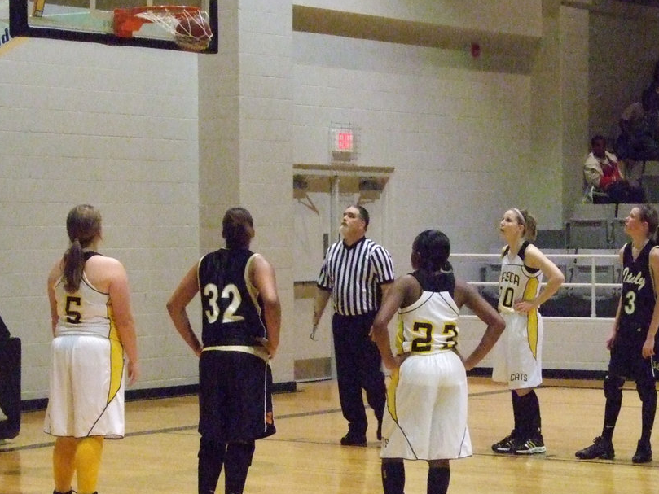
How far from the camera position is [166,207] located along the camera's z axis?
14244 mm

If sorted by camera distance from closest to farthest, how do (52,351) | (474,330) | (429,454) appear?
(429,454) < (52,351) < (474,330)

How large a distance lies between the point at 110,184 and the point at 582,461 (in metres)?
5.85

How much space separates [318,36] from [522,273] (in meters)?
6.31

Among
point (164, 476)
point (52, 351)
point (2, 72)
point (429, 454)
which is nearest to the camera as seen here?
point (429, 454)

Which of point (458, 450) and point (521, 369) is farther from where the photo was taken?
point (521, 369)

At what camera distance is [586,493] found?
8.49 metres

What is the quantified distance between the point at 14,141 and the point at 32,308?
1.51m

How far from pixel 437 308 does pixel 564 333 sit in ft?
30.1

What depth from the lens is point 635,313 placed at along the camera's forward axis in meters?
9.70

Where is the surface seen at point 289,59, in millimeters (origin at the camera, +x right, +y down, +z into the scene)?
(-402, -1891, 14624)

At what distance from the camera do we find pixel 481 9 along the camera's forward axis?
1723 centimetres

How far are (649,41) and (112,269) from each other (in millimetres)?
13940

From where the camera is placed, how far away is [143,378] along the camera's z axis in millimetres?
14138

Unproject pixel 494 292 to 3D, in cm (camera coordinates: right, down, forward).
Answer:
(195, 54, 1692)

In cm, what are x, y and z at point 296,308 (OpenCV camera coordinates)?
(-35, 66, 1546)

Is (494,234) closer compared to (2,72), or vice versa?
(2,72)

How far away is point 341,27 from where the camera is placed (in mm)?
16026

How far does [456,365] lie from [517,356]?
330 cm

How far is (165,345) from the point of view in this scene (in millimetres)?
14296

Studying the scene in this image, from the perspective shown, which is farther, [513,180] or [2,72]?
[513,180]

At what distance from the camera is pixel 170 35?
10181 millimetres

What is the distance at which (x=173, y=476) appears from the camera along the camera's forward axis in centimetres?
934
